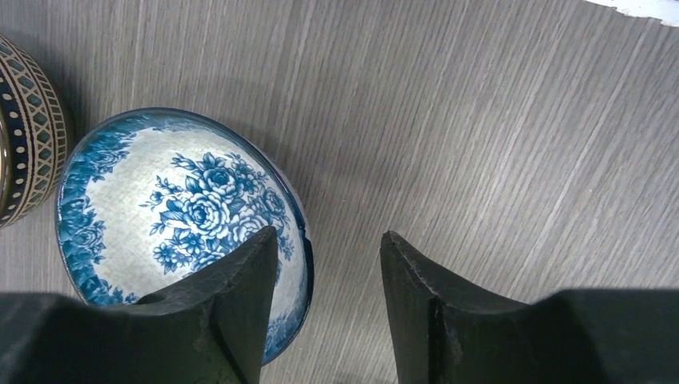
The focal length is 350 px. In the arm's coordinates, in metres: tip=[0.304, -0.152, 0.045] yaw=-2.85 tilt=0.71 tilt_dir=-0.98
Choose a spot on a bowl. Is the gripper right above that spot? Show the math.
Bowl: pixel (173, 190)
Going straight down, the gripper lands at: (328, 238)
Gap right in the picture ≈ -0.082 m
Gap up in the picture ≈ 0.016 m
Picture right, in the arm's axes = (cos(yaw), sin(yaw)) = (cos(-2.85), sin(-2.85)) = (-0.958, -0.287)
Picture up, in the arm's axes = (-sin(yaw), cos(yaw)) = (0.287, -0.958)
Move = gap right × picture right + gap up × picture up = -0.082 × (-0.958, -0.287) + 0.016 × (0.287, -0.958) = (0.083, 0.008) m
Target = tip + move = (0.304, -0.152) + (0.083, 0.008) = (0.387, -0.144) m
Distance to move = √(0.083² + 0.008²) = 0.083 m
Lined up (within 0.02 m)? 0.083 ≥ 0.02, so no
